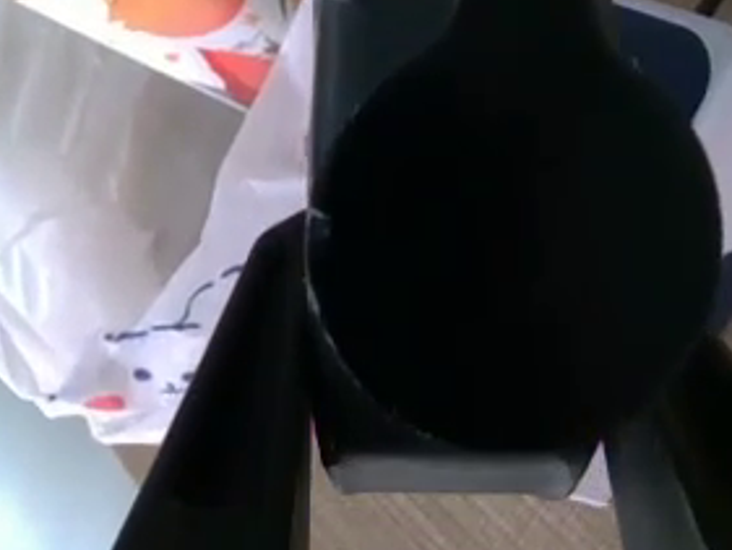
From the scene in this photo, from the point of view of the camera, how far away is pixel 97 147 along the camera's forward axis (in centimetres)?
40.0

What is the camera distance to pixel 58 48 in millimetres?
393

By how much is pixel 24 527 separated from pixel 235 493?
6.153 ft

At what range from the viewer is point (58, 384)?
270 millimetres

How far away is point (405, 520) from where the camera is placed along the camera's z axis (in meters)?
0.263

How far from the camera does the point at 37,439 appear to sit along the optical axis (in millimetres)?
1801

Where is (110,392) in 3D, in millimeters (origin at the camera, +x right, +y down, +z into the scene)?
(-78, 36, 261)

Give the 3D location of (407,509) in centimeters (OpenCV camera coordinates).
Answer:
(1.3, 7.3, 26.4)

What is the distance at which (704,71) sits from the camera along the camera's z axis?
0.165 m

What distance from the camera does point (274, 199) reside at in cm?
23.1

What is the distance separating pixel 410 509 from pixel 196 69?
0.506 feet

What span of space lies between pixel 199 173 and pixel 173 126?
32 mm

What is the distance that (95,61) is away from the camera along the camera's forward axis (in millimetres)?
398

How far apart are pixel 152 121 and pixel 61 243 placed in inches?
3.12

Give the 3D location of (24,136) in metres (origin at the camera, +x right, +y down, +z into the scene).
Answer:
(-0.153, -0.062, 0.386)

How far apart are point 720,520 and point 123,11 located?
0.709 feet

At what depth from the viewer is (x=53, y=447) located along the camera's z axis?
1.757 meters

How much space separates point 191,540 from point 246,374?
0.023 meters
